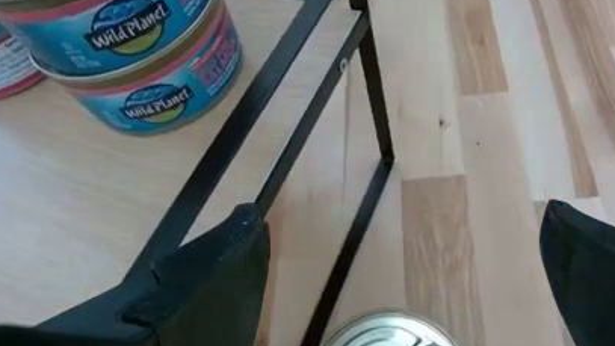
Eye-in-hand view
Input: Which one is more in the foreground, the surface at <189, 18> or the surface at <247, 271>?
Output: the surface at <247, 271>
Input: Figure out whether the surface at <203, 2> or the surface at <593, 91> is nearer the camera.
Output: the surface at <203, 2>
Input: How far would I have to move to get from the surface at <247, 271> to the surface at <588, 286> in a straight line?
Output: 6.1 cm
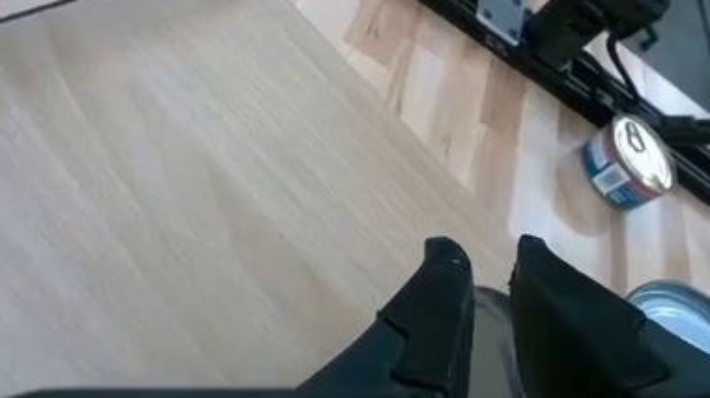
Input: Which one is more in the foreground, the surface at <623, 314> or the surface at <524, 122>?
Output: the surface at <623, 314>
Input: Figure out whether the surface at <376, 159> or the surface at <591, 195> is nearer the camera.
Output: the surface at <376, 159>
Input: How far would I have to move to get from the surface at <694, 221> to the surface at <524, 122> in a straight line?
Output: 23.6 cm
